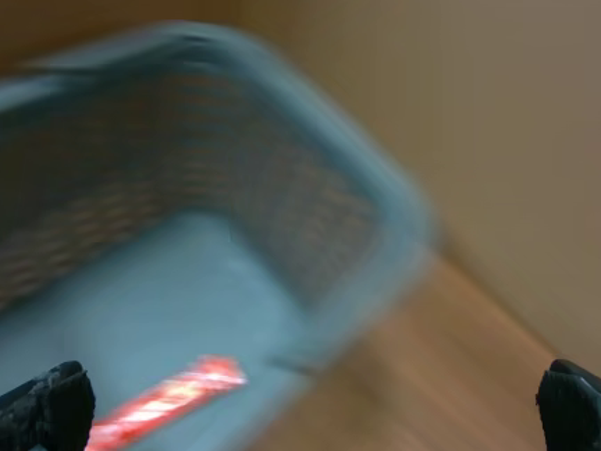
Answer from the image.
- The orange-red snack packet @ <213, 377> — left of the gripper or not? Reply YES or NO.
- YES
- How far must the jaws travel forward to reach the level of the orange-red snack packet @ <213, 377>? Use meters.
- 0.304 m forward.
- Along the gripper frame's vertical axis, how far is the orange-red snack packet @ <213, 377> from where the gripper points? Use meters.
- 0.299 m down.
